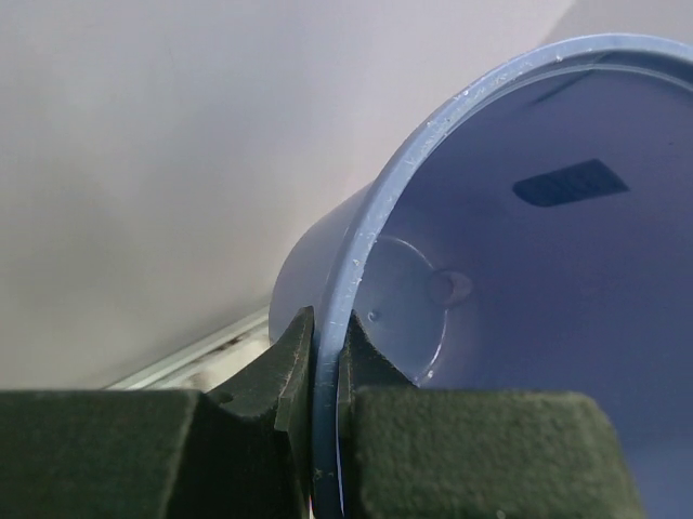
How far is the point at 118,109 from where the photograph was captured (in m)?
0.275

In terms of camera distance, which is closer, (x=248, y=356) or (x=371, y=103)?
(x=371, y=103)

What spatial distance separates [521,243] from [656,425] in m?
0.133

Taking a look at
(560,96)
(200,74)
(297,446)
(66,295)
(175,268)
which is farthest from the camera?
(175,268)

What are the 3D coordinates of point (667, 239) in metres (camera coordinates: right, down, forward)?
(0.172, -0.014, 0.227)

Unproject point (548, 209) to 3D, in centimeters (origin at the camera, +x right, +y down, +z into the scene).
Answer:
(12.6, -3.5, 26.8)

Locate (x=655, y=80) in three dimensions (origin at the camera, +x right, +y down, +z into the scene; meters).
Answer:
(0.117, -0.070, 0.160)

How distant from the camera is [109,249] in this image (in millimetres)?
345

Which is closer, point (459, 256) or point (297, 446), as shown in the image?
point (297, 446)

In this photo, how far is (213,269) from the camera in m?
0.463

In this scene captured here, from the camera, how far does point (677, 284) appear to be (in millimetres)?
231

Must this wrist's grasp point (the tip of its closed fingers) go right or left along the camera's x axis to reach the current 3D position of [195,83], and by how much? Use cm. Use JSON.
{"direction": "left", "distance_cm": 10.1}

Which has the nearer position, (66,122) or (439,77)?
(66,122)

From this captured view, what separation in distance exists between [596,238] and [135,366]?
20.13 inches

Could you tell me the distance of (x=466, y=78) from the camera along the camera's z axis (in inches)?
19.26

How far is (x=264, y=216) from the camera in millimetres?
448

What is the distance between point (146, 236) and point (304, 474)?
0.326m

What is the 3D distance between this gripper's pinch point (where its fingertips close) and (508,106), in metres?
0.112

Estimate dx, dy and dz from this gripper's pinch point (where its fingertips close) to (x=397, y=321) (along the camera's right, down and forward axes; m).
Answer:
(0.050, 0.033, 0.239)

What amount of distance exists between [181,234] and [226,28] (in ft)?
0.590

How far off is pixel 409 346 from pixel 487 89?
293 millimetres

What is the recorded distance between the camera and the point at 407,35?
0.387 metres

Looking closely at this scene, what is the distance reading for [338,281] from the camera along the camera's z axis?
0.111 m

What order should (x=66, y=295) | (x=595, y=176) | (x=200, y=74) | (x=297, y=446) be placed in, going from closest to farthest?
1. (x=297, y=446)
2. (x=595, y=176)
3. (x=200, y=74)
4. (x=66, y=295)

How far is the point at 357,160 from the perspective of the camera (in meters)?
0.483

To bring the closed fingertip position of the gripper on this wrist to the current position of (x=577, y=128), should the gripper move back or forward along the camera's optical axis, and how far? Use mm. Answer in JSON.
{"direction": "forward", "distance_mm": 46}

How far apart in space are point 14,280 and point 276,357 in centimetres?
31.3
